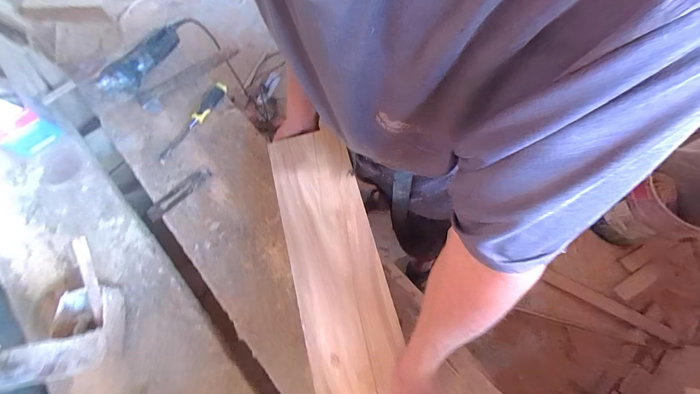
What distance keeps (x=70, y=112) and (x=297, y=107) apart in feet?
2.267

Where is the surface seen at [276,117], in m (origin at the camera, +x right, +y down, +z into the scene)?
(-0.378, -0.409, 1.559)

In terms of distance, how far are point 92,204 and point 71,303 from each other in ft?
0.783

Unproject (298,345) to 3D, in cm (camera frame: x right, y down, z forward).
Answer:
(-10.3, 29.8, 60.7)

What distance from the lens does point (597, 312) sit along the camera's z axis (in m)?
1.234

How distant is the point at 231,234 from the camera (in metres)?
0.698

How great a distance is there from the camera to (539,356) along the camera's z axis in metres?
1.196

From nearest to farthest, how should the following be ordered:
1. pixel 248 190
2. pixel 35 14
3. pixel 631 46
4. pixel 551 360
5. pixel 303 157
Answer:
1. pixel 631 46
2. pixel 303 157
3. pixel 248 190
4. pixel 551 360
5. pixel 35 14

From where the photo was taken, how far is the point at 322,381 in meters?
0.454

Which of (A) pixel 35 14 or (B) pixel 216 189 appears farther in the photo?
(A) pixel 35 14

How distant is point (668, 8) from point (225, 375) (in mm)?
748

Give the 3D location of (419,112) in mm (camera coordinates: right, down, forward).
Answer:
(58, -70, 251)

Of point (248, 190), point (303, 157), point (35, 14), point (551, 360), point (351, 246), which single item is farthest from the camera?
point (35, 14)

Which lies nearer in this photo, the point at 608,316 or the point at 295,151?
the point at 295,151

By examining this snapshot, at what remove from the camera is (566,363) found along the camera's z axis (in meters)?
1.165

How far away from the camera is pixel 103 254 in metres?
0.670

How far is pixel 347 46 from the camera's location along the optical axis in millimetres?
211

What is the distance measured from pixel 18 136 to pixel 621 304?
204.1 centimetres

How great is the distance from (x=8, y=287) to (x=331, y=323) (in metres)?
0.712

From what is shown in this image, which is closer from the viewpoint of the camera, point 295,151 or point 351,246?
point 351,246

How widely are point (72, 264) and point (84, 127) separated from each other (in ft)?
1.232

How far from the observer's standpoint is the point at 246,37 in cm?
179.5

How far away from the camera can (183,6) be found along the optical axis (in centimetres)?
187.6
